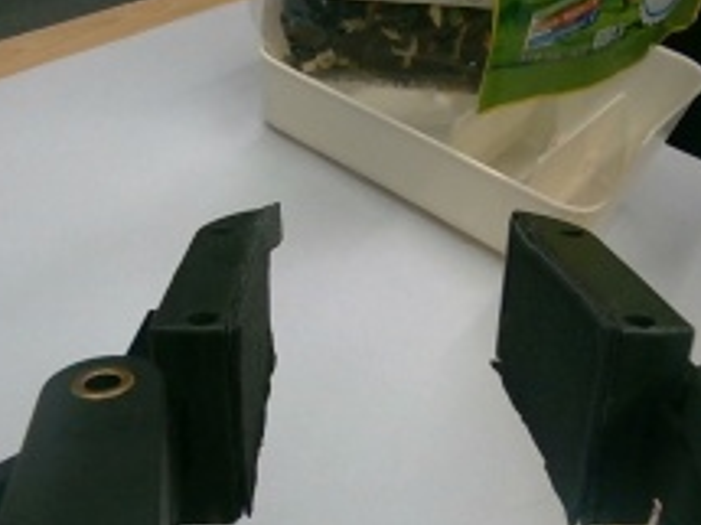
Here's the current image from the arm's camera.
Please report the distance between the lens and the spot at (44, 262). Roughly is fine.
roughly 33 centimeters

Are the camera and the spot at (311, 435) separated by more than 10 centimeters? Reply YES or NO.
YES

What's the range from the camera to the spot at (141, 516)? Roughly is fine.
roughly 6 centimeters

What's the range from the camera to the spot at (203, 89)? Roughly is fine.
roughly 48 centimeters

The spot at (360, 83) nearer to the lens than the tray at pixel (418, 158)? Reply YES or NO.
NO

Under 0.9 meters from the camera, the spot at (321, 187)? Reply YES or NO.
YES

